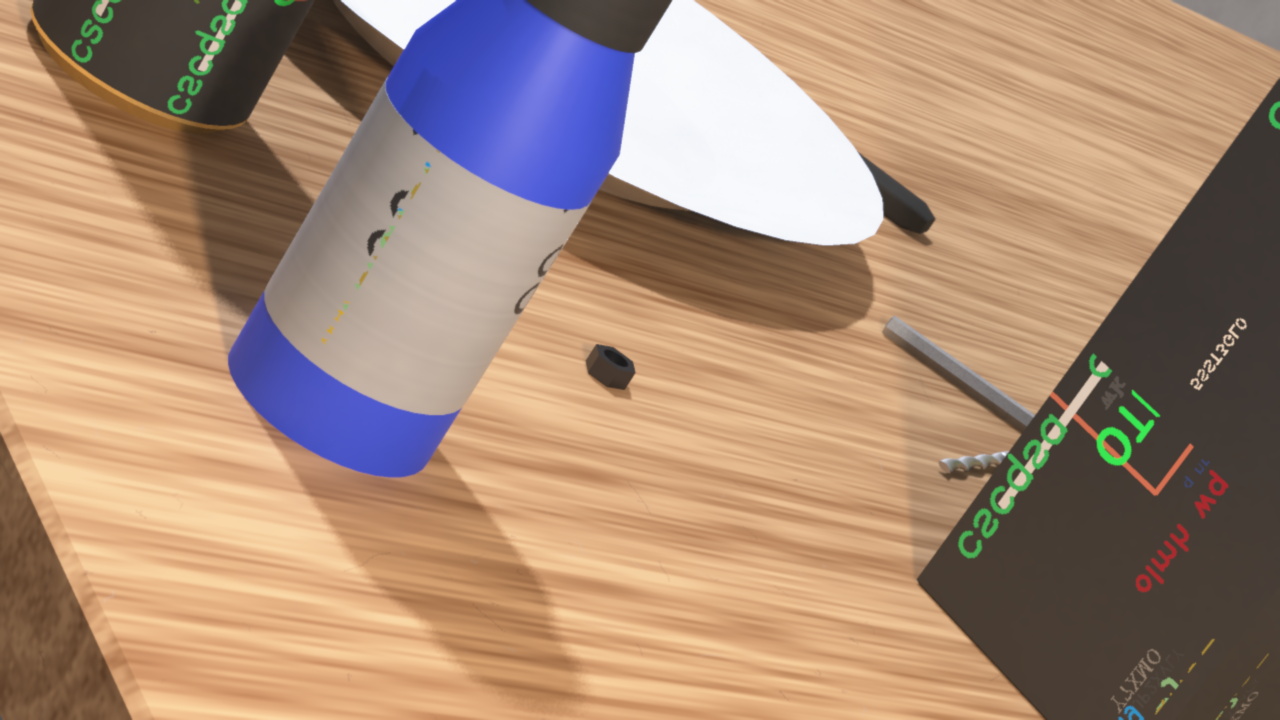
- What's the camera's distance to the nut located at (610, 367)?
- Maybe 22.6 inches.
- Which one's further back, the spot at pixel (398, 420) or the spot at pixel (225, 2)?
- My answer is the spot at pixel (225, 2).
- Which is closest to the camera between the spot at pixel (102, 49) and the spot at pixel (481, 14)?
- The spot at pixel (481, 14), I think.
